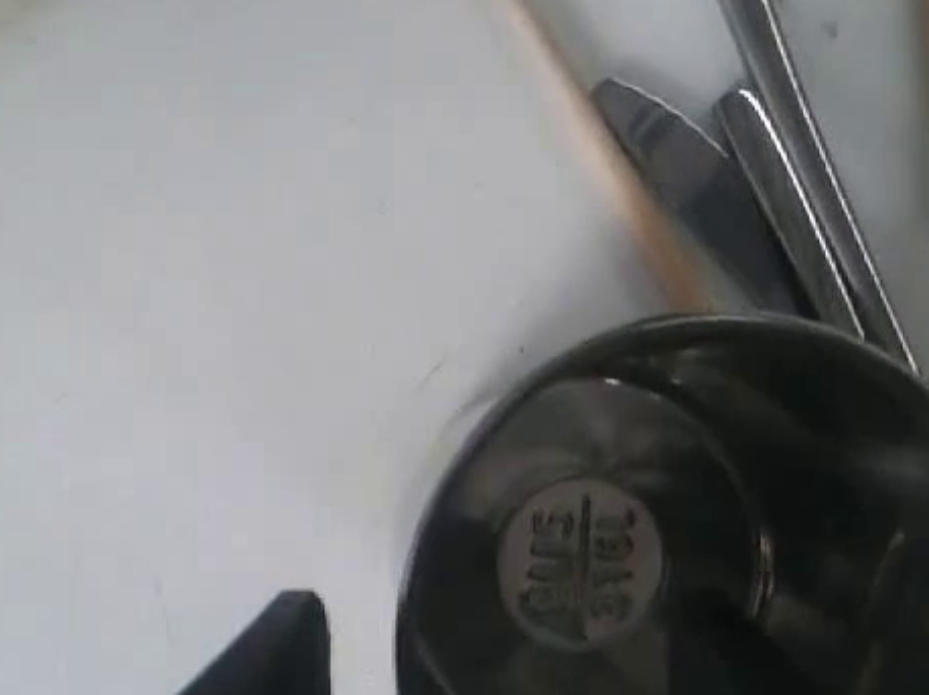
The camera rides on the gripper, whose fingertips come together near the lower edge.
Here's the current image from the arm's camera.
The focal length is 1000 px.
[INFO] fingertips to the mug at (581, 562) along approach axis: 7.3 cm
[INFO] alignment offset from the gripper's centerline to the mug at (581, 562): 1.7 cm to the right, 2.8 cm down
